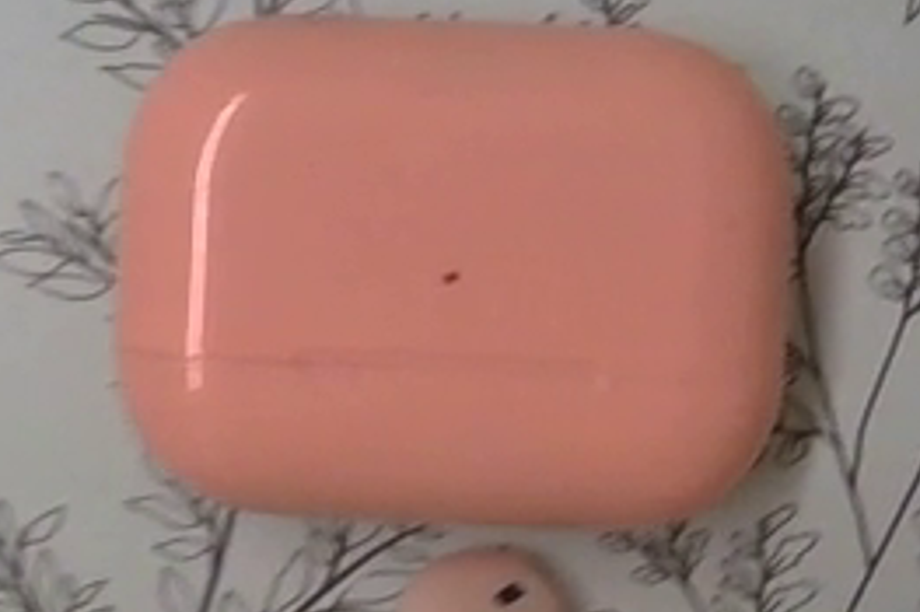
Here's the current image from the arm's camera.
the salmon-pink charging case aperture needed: 5.7 cm
